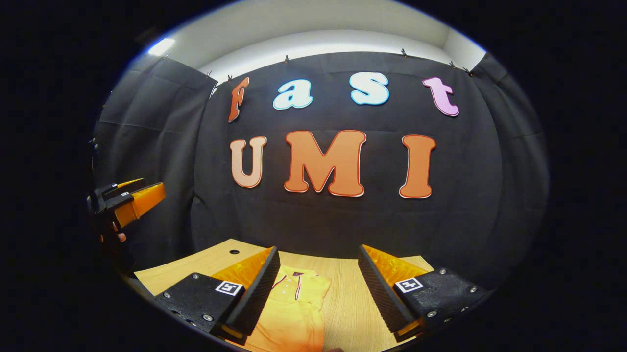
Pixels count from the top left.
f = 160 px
<question>Estimate the camera's range to the spot at x=247, y=125. Roughly is fine. Use a full sentence.</question>
<answer>The camera's distance to the spot at x=247, y=125 comes out to 0.78 m.</answer>
<question>Depth of the pale wooden tabletop located at x=352, y=293 from the viewer? Roughly is fine. Use a full sentence.</question>
<answer>The depth at the pale wooden tabletop located at x=352, y=293 is 0.38 m.</answer>
<question>Determine the distance from the spot at x=261, y=78 to the pale wooden tabletop located at x=352, y=293. Roughly is fine. Use a full sentence.</question>
<answer>The vector from the spot at x=261, y=78 to the pale wooden tabletop located at x=352, y=293 has a length of 1.31 m.</answer>
<question>How far off is the spot at x=280, y=246 from whoever took this picture? Roughly is fine. Use a full sentence.</question>
<answer>Along the camera's viewing axis, the spot at x=280, y=246 is 0.75 m out.</answer>
